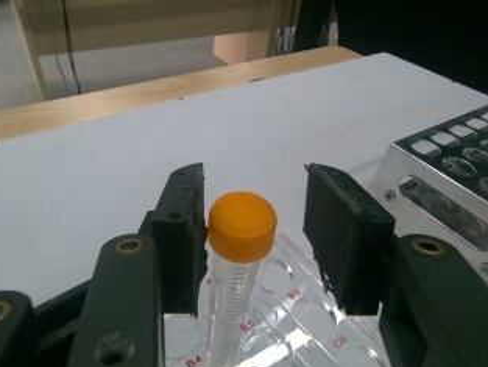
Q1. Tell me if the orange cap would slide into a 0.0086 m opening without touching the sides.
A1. no

